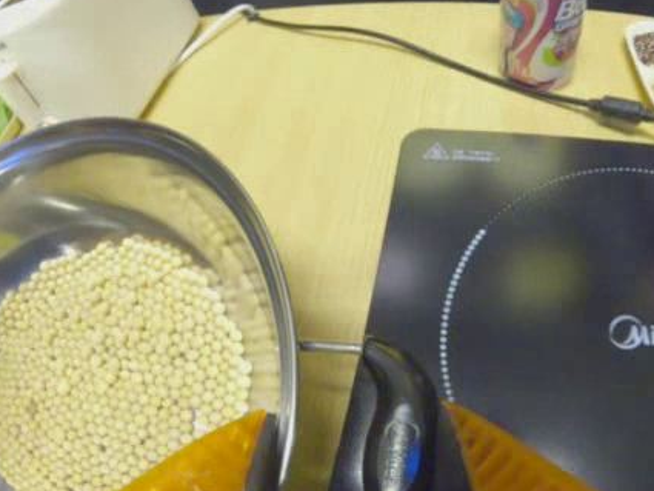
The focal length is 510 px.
1. In this picture, how far from the camera is the spot at pixel 597,31?
Approximately 15.0 inches
2. Quick check: how far is the spot at pixel 423,322 from the spot at pixel 373,273?
Approximately 3.0 inches
3. Is it the spot at pixel 193,254 or the spot at pixel 373,273 that's farther from the camera?
The spot at pixel 373,273
4. What distance separates the spot at pixel 423,322 from the camera?
Approximately 9.0 inches
5. depth of the spot at pixel 536,76
Approximately 13.7 inches
6. Give an estimate of the distance between the spot at pixel 597,31 and the spot at pixel 193,254.
Approximately 16.9 inches
7. Tell me the distance from the viewpoint to the spot at pixel 603,128.
Approximately 12.8 inches
8. what's the real distance the spot at pixel 603,128 to the spot at pixel 536,76
Approximately 2.8 inches
